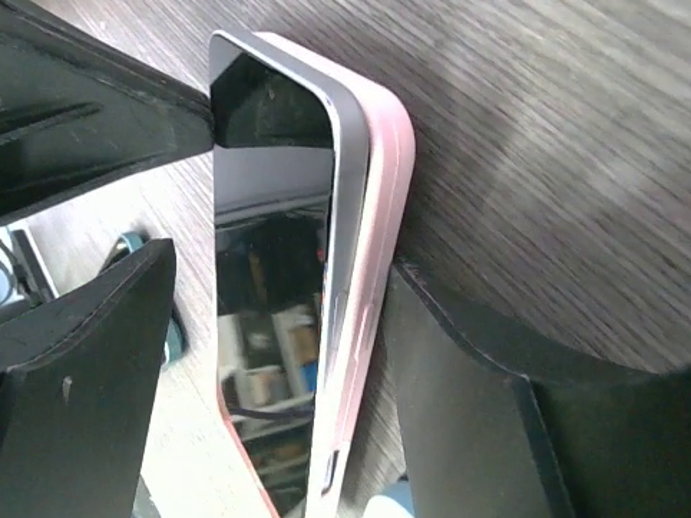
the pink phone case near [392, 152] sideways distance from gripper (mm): right 24
